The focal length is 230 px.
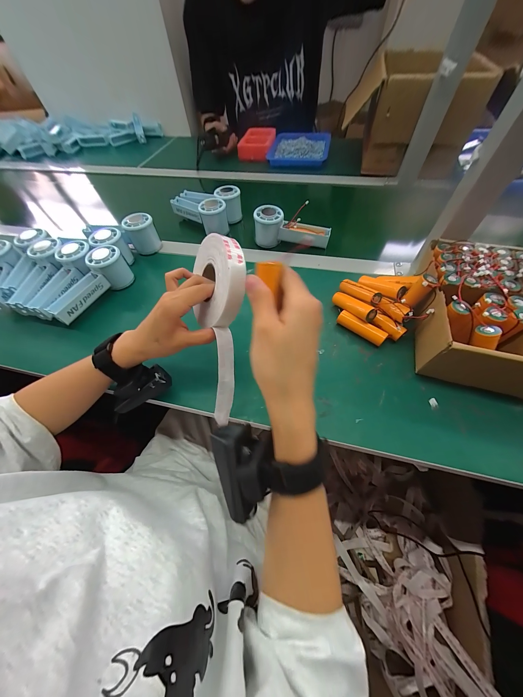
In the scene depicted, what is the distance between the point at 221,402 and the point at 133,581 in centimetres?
14.9

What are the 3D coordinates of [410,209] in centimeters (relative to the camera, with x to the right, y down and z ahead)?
(40.9, -38.1, 62.1)

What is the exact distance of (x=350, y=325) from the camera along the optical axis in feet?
1.104

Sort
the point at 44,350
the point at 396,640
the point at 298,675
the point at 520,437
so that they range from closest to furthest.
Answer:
the point at 298,675 → the point at 520,437 → the point at 44,350 → the point at 396,640

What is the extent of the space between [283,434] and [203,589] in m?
0.140

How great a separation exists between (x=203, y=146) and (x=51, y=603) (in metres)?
0.893

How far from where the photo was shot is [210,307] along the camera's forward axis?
9.91 inches

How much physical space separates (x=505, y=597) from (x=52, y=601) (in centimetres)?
82.1

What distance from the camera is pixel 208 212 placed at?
464mm

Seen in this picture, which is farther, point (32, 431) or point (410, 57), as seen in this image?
point (410, 57)

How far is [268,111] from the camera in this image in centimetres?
78.9

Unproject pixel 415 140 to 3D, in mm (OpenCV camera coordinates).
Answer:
(349, -471, 512)

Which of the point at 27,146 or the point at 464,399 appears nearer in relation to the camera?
the point at 464,399

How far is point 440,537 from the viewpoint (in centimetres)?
59.0

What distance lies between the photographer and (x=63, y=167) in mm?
812

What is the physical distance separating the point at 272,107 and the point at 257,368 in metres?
1.046

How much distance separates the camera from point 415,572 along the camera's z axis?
0.522 m

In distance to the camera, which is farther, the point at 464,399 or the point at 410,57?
the point at 410,57

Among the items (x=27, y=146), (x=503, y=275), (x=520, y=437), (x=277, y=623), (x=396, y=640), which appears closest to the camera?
(x=277, y=623)

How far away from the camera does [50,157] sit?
817 millimetres

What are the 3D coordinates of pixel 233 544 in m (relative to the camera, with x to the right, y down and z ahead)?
(-0.036, 0.258, 0.298)

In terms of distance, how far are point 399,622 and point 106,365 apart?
802mm

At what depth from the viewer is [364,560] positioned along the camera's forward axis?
1.945 ft
